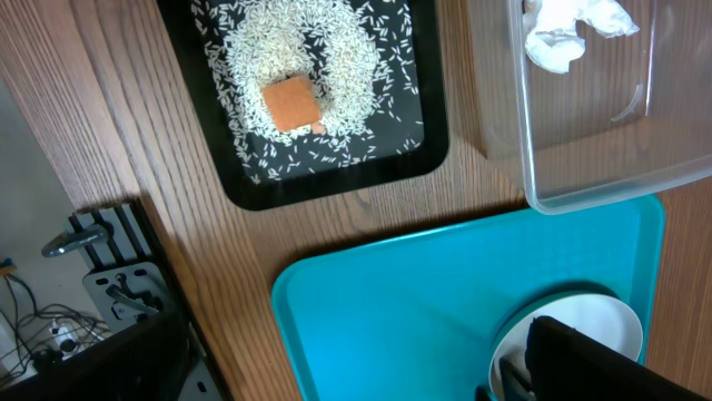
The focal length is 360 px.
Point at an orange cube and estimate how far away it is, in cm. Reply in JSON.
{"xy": [290, 100], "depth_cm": 28.1}
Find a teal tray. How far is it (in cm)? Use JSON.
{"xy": [394, 306], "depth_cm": 39.3}
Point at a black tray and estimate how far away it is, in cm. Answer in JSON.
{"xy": [273, 194], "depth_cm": 32.5}
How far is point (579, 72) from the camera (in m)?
0.32
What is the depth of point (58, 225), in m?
1.14
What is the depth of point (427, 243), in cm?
36.9
